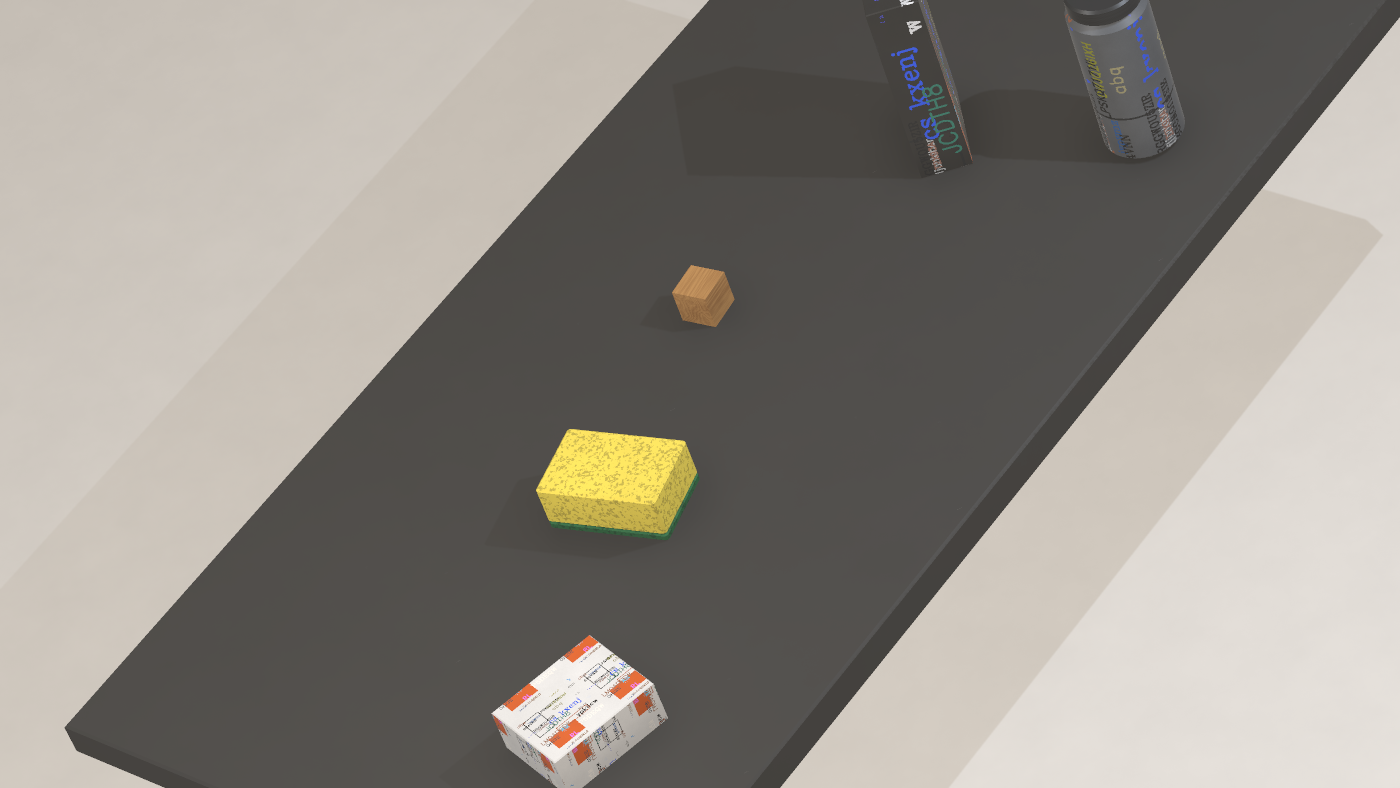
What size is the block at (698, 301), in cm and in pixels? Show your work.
Physical size ≈ 4.5 cm
Edges: (686, 320), (720, 271)
Size in the image = √((720 − 686)² + (320 − 271)²) = 60 px
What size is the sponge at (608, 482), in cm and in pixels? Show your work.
Physical size ≈ 10.7 cm
Edges: (543, 475), (692, 492)
Size in the image = √((692 − 543)² + (492 − 475)²) = 150 px
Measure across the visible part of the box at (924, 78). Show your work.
Physical size ≈ 4.5 cm
Edges: (892, 90), (949, 70)
Size in the image = √((949 − 892)² + (90 − 70)²) = 60 px
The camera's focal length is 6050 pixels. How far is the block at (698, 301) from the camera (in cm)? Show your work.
Distance = focal length × physical size / size in the image = 6050 × 4.5 / 60 = 453.8 cm
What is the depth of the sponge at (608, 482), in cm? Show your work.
Distance = focal length × physical size / size in the image = 6050 × 10.7 / 150 = 431.6 cm
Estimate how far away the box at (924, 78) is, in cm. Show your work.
Distance = focal length × physical size / size in the image = 6050 × 4.5 / 60 = 453.8 cm
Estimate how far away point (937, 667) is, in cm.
499.6
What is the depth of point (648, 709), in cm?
416.1
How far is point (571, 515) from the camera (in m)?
4.321
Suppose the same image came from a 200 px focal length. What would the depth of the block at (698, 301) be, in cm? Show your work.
Distance = focal length × physical size / size in the image = 200 × 4.5 / 60 = 15.0 cm
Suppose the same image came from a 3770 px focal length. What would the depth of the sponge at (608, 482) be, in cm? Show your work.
Distance = focal length × physical size / size in the image = 3770 × 10.7 / 150 = 268.9 cm
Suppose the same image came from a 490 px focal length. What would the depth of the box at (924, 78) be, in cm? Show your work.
Distance = focal length × physical size / size in the image = 490 × 4.5 / 60 = 36.8 cm
